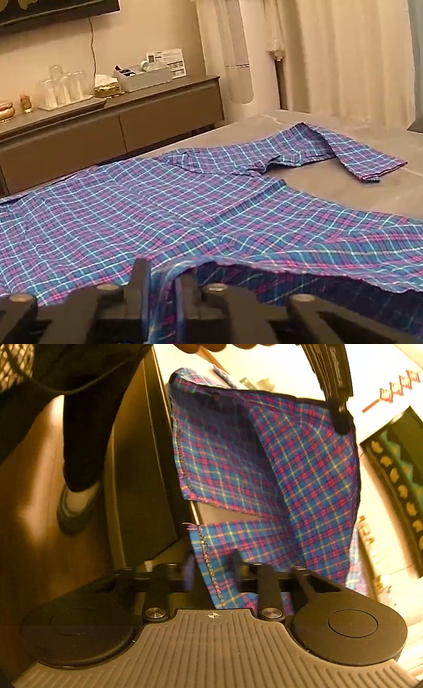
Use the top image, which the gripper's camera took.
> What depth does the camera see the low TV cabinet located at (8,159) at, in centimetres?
144.9 centimetres
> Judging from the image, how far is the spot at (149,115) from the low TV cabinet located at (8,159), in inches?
26.8 inches
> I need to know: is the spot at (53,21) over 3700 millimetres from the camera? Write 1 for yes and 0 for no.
0
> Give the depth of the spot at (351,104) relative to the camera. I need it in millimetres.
1861 millimetres
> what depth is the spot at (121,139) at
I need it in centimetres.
173.8 centimetres
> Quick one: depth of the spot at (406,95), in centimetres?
161.6 centimetres
